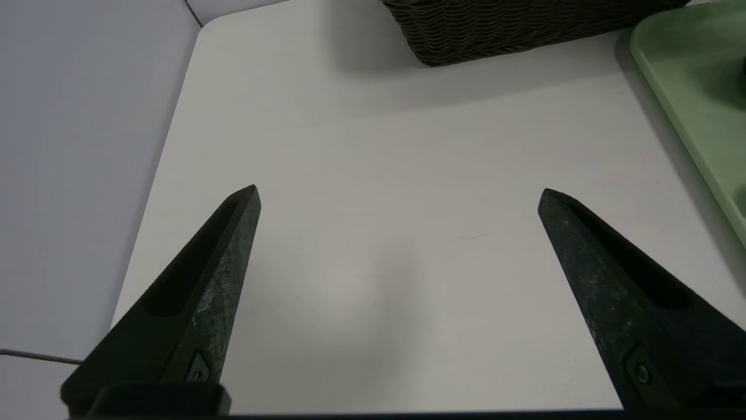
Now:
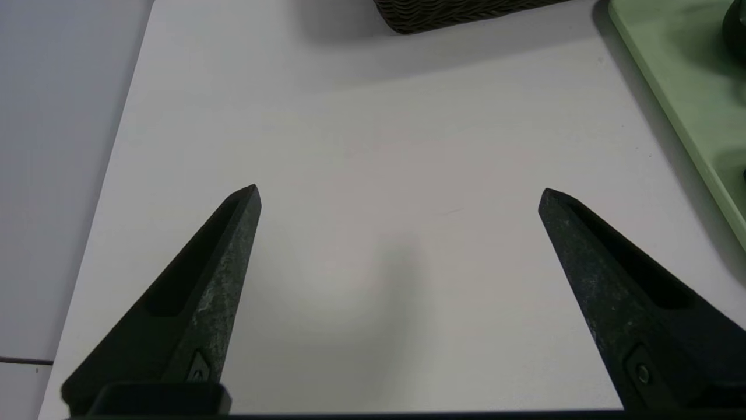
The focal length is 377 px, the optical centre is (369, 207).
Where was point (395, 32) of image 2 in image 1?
[424, 65]
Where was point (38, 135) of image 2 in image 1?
[95, 152]
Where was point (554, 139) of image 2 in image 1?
[577, 169]
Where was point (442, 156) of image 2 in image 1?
[468, 182]
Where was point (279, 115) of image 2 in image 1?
[312, 139]
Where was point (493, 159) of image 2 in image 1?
[518, 186]
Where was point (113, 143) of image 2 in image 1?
[157, 161]
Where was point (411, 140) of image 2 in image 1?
[438, 166]
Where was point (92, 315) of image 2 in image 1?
hidden
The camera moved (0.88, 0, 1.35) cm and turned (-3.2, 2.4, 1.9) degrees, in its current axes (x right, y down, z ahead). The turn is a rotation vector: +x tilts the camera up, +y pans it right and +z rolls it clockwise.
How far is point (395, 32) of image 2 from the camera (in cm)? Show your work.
Match in image 1: (424, 65)
Lens distortion: small
With the camera's turn undone = (424, 65) rotated by (3.2, -2.4, -1.9) degrees = (404, 40)
Parallax in x = 404 - 395 = 9 px, too small to triangulate
Depth by eye ~ 33.1 cm
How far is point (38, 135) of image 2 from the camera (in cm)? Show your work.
Match in image 1: (95, 152)
Lens distortion: small
With the camera's turn undone = (95, 152) rotated by (3.2, -2.4, -1.9) degrees = (65, 138)
Parallax in x = 65 - 38 = 27 px
Pixels from centre = 65 - 369 = -304 px
Depth = (focal length * move right - pixels from centre * move ahead) / parallax = (377 * 0.88 - (-304) * 1.35) / 27 = (331.76 - (-410.4)) / 27 = 742.16 / 27 = 27.5 cm
